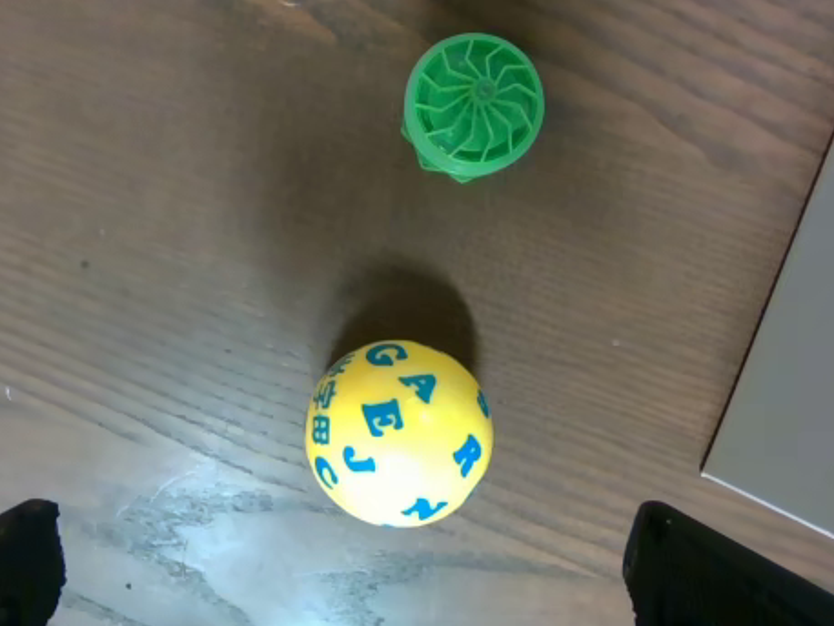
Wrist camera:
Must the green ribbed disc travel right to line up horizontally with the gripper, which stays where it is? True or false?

False

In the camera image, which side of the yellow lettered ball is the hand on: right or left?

Left

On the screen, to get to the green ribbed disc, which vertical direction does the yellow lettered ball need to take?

Up

